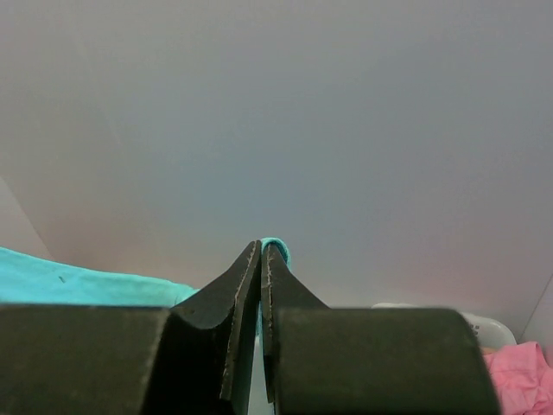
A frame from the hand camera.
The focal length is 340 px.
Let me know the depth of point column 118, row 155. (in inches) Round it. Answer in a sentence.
The camera's distance to point column 118, row 155 comes out to 28 in.
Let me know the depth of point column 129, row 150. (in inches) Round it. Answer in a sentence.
The camera's distance to point column 129, row 150 comes out to 27 in.
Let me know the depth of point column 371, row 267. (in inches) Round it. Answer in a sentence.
The camera's distance to point column 371, row 267 comes out to 27 in.
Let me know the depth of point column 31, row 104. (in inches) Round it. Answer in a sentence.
The camera's distance to point column 31, row 104 comes out to 27 in.
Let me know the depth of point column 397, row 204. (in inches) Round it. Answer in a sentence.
The camera's distance to point column 397, row 204 comes out to 23 in.
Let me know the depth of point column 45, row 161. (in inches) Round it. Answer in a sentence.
The camera's distance to point column 45, row 161 comes out to 31 in.
